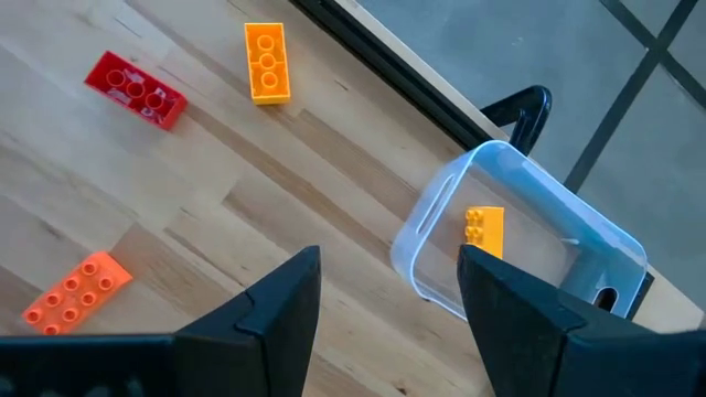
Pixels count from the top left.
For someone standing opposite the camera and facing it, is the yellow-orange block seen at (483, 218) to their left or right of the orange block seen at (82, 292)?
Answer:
left
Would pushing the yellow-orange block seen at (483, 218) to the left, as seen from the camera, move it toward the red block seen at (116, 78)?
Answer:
yes
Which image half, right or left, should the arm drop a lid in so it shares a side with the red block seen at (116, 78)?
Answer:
left
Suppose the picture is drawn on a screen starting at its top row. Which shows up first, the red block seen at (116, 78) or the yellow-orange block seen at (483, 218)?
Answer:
the red block
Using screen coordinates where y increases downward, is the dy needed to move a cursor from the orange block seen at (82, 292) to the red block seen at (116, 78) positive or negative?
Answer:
negative
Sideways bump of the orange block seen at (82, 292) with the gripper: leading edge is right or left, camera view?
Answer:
left
